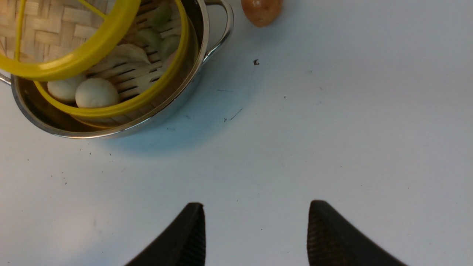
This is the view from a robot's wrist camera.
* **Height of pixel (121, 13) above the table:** 6 inches
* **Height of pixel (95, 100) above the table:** 3 inches
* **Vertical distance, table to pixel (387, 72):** 0 inches
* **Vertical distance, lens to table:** 16 inches
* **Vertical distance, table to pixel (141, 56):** 2 inches
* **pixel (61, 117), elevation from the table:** 2 inches
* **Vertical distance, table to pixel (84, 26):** 5 inches
